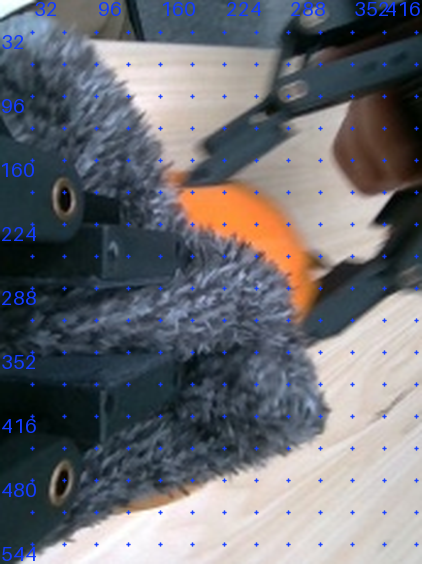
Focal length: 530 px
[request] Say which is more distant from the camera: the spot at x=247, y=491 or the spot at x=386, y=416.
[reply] Of the spot at x=247, y=491 and the spot at x=386, y=416, the one sitting further away is the spot at x=386, y=416.
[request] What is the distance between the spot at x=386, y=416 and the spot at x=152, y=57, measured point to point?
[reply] In the real scene, the spot at x=386, y=416 and the spot at x=152, y=57 are separated by 11.5 inches, point to point.
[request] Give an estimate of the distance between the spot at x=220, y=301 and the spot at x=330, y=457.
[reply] The 3D distance between the spot at x=220, y=301 and the spot at x=330, y=457 comes to 10.8 inches.
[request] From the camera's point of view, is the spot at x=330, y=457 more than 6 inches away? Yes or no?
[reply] Yes.
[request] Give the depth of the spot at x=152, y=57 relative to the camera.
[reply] The spot at x=152, y=57 sits 11.0 inches from the camera.
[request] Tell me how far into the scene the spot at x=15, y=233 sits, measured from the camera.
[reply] In this image, the depth of the spot at x=15, y=233 is roughly 2.4 inches.
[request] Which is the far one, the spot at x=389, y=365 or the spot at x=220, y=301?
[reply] When the spot at x=389, y=365 and the spot at x=220, y=301 are compared by camera distance, the farther is the spot at x=389, y=365.
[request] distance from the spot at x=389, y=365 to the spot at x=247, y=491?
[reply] The real-world distance between the spot at x=389, y=365 and the spot at x=247, y=491 is approximately 6.4 inches.
